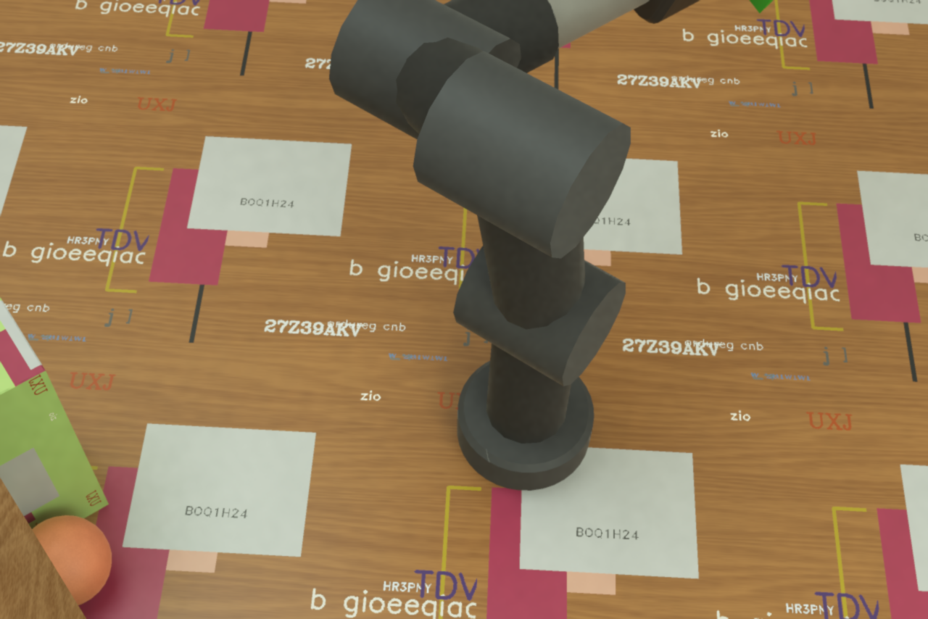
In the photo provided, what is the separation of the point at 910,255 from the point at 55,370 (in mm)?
635

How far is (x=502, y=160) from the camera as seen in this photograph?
0.585 metres

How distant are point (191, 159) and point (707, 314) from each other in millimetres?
416

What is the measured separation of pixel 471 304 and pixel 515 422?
0.121 metres

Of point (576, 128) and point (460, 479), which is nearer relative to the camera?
point (576, 128)

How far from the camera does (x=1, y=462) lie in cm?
76.9

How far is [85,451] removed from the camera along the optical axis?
0.898m

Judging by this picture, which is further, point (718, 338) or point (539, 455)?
point (718, 338)

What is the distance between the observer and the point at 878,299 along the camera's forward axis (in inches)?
38.65

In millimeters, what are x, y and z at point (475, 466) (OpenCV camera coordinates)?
(8, 105, 887)

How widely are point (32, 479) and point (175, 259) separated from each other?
0.777ft

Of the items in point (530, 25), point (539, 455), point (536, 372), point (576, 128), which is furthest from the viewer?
point (539, 455)

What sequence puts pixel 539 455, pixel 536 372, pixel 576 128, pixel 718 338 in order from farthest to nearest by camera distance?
pixel 718 338 > pixel 539 455 > pixel 536 372 > pixel 576 128

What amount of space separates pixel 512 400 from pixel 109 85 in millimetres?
471

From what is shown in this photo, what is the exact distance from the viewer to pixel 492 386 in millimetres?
841

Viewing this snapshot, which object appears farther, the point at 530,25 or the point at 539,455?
the point at 539,455

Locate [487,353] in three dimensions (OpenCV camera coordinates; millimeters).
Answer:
(17, 31, 948)

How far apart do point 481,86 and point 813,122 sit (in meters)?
0.556

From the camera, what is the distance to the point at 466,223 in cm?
101.1

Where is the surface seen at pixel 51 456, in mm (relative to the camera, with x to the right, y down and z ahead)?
(-247, 88, 795)

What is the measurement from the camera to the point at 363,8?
26.75 inches

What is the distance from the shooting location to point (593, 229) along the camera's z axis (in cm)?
101.1

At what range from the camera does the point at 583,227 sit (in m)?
0.626
